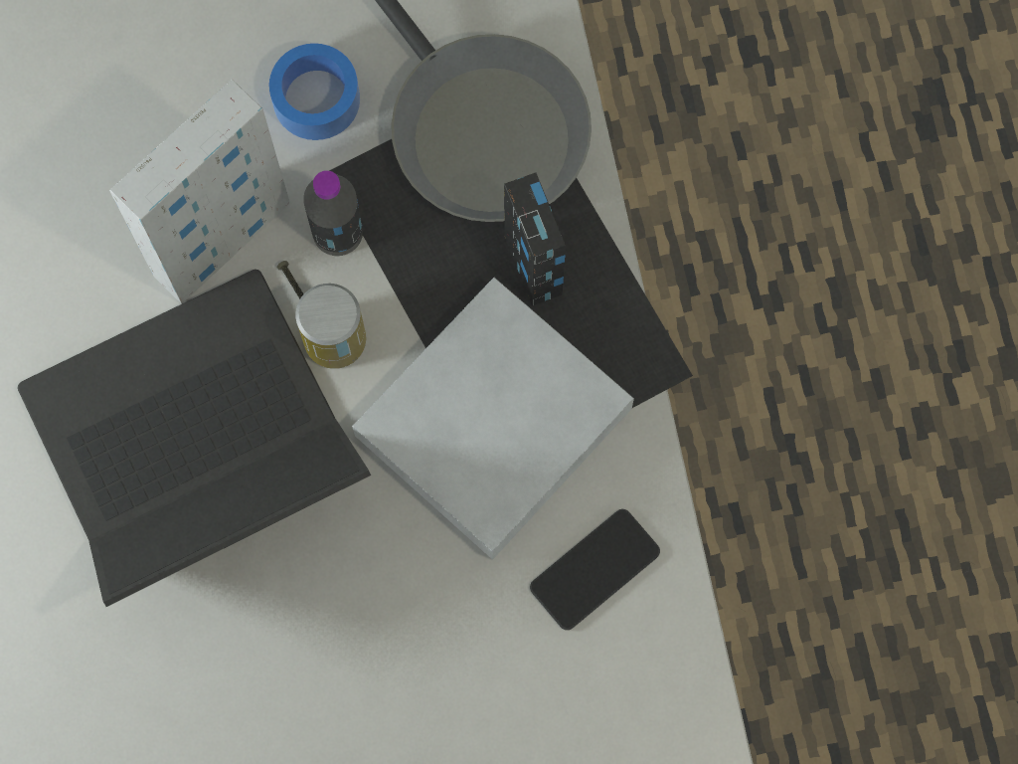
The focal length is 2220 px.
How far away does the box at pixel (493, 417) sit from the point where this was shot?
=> Depth: 2.56 m.
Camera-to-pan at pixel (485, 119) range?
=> It's about 2.70 m away.
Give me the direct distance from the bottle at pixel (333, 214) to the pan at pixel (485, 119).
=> Around 0.27 m.
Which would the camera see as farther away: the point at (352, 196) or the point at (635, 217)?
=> The point at (635, 217) is the farther one.
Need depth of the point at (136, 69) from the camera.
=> Roughly 2.73 m from the viewpoint.
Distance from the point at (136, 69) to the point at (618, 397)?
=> Straight line: 0.73 m.
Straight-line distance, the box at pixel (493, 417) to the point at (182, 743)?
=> 0.51 m
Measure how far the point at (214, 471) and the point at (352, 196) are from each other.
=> Around 0.36 m, point to point.
